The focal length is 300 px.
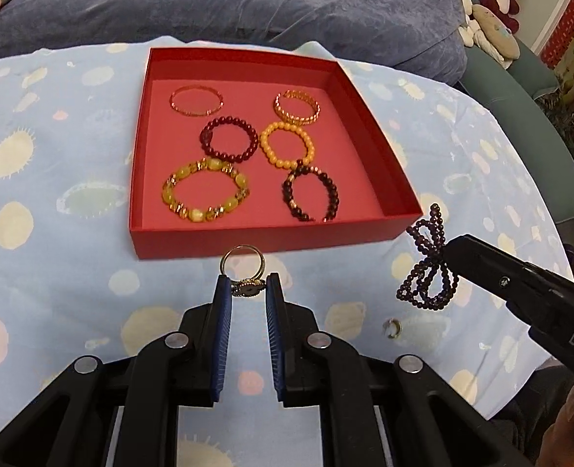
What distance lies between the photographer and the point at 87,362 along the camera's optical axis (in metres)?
0.062

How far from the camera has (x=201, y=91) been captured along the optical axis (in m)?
0.318

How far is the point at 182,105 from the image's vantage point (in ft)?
0.979

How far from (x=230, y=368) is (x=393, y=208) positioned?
0.210 meters

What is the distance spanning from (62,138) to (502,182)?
0.664m

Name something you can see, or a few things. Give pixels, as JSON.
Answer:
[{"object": "ring", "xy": [242, 266]}]

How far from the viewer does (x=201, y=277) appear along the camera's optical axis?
0.222 meters

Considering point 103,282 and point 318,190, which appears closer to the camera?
point 103,282

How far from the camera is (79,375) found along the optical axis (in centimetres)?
5.7

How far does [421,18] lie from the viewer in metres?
0.914

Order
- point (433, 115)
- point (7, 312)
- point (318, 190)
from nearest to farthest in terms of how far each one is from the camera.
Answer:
point (7, 312) < point (318, 190) < point (433, 115)

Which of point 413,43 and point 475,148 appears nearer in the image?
point 475,148

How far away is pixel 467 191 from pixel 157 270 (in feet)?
1.342

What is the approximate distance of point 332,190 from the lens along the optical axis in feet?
0.964

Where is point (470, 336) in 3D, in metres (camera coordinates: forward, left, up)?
(0.269, -0.202, -0.115)

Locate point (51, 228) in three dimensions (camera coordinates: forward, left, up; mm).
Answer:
(194, 194, -1)

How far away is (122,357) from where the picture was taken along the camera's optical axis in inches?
6.88

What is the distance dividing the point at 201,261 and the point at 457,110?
0.583 meters
